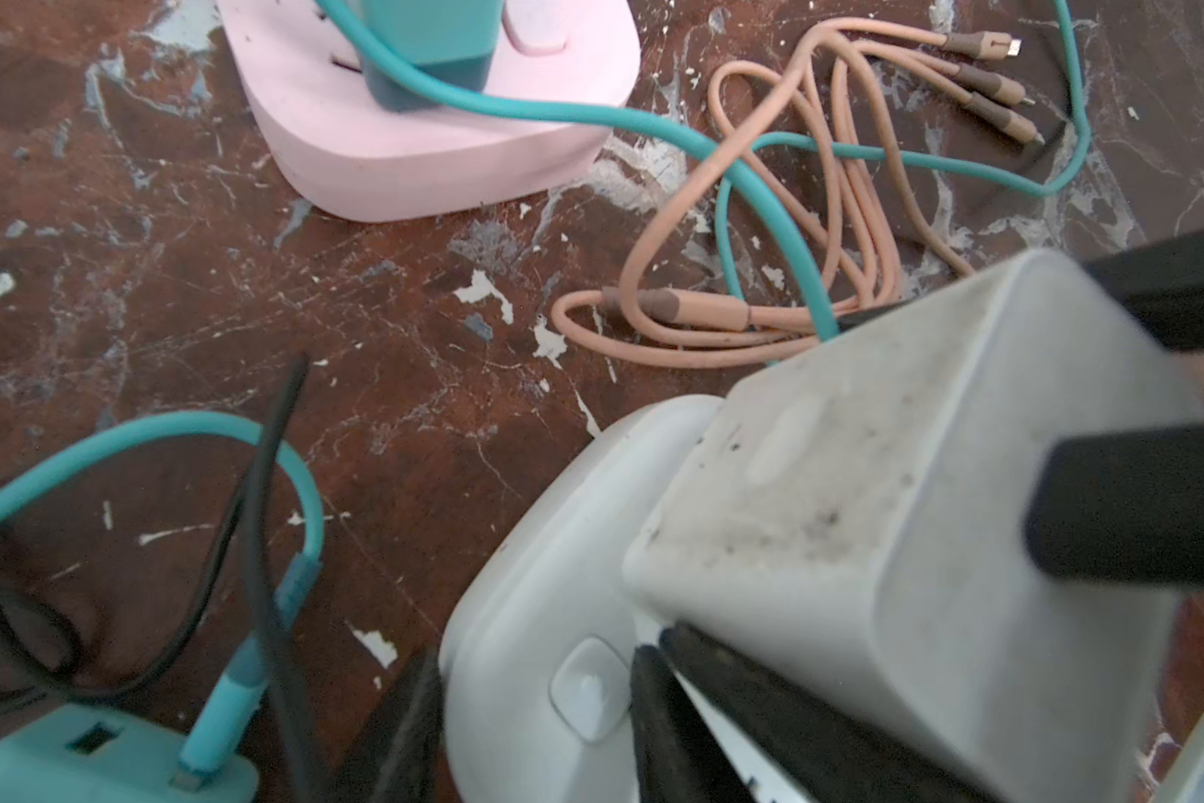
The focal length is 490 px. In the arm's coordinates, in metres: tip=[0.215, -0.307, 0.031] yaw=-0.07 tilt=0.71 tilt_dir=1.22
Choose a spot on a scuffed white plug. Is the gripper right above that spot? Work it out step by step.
Scuffed white plug: at (901, 530)
Where the gripper would land: (532, 680)
Offset right in the image ~ 0.020 m
Offset up in the image ~ 0.027 m
Image right, in the arm's axes = (cos(yaw), sin(yaw)) = (cos(-0.07), sin(-0.07)) = (0.998, -0.070)
Image up, in the arm's axes = (-sin(yaw), cos(yaw)) = (0.070, 0.998)
Move = offset right * image right + offset up * image up = 0.020 * (0.998, -0.070) + 0.027 * (0.070, 0.998) = (0.022, 0.026) m
Target = tip + move = (0.215, -0.307) + (0.022, 0.026) = (0.237, -0.281) m
Length of the move = sqrt(0.022**2 + 0.026**2) = 0.034 m
Lined up (within 0.02 m)? 0.034 >= 0.02, so no
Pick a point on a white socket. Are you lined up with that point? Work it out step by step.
White socket: at (544, 644)
Where the gripper would land: (532, 680)
Offset right in the image ~ 0.002 m
Offset up in the image ~ 0.006 m
Image right, in the arm's axes = (cos(yaw), sin(yaw)) = (cos(-0.07), sin(-0.07)) = (0.998, -0.070)
Image up, in the arm's axes = (-sin(yaw), cos(yaw)) = (0.070, 0.998)
Move = offset right * image right + offset up * image up = 0.002 * (0.998, -0.070) + 0.006 * (0.070, 0.998) = (0.002, 0.006) m
Target = tip + move = (0.215, -0.307) + (0.002, 0.006) = (0.217, -0.301) m
Length of the move = sqrt(0.002**2 + 0.006**2) = 0.006 m
Lined up (within 0.02 m)? 0.006 < 0.02, so yes
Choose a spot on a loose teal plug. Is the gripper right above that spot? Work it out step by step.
Loose teal plug: at (96, 773)
Where the gripper would land: (532, 680)
Offset right in the image ~ -0.072 m
Offset up in the image ~ -0.010 m
Image right, in the arm's axes = (cos(yaw), sin(yaw)) = (cos(-0.07), sin(-0.07)) = (0.998, -0.070)
Image up, in the arm's axes = (-sin(yaw), cos(yaw)) = (0.070, 0.998)
Move = offset right * image right + offset up * image up = -0.072 * (0.998, -0.070) + (-0.010) * (0.070, 0.998) = (-0.073, -0.005) m
Target = tip + move = (0.215, -0.307) + (-0.073, -0.005) = (0.142, -0.312) m
Length of the move = sqrt((-0.073)**2 + (-0.005)**2) = 0.073 m
Lined up (within 0.02 m)? 0.073 >= 0.02, so no
